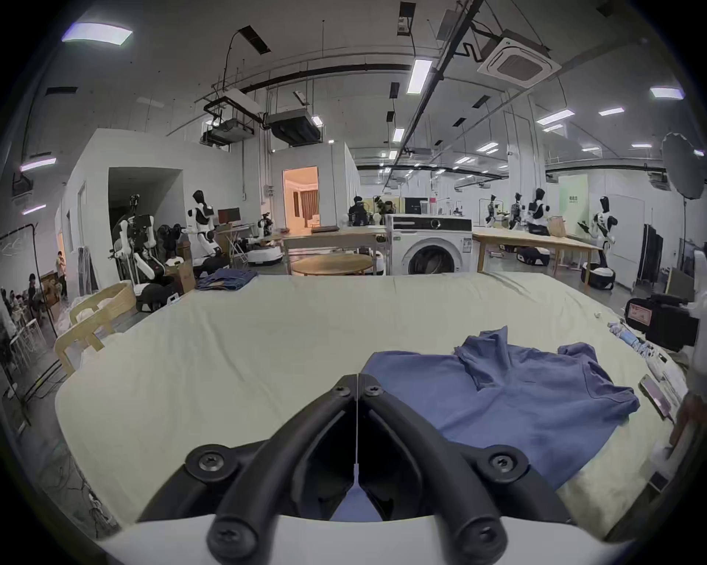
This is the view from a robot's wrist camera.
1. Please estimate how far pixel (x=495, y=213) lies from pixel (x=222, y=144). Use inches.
~329.9 inches
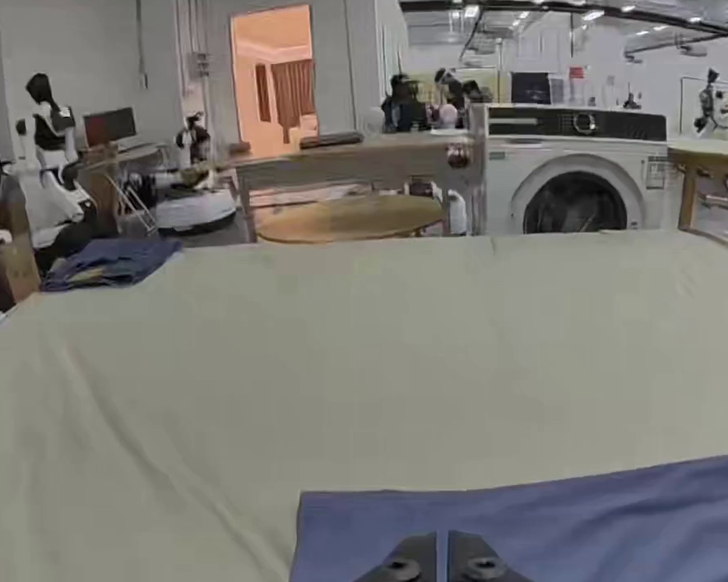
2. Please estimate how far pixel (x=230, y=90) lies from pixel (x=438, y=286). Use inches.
~245.6 inches
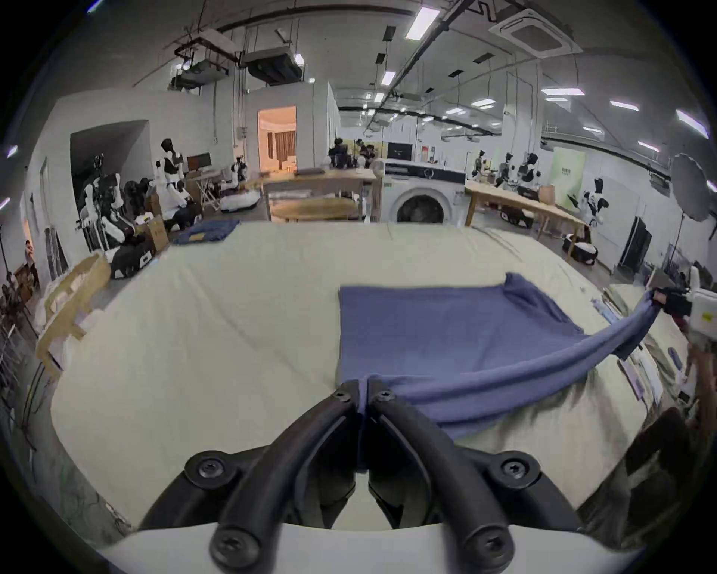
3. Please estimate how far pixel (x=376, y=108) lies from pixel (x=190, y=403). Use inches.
~328.5 inches
